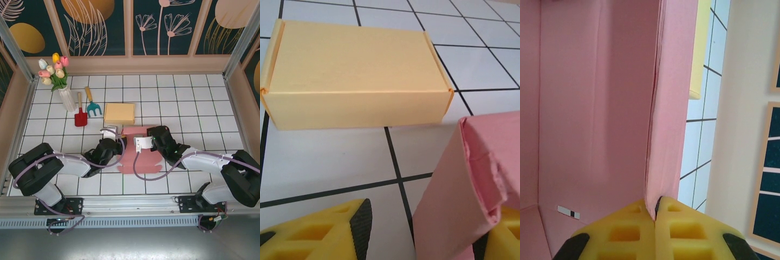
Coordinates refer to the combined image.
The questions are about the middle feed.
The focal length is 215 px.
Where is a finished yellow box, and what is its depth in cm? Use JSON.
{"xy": [353, 70], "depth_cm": 18.0}
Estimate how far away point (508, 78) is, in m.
0.306
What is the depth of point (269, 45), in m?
0.178
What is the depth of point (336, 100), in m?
0.166
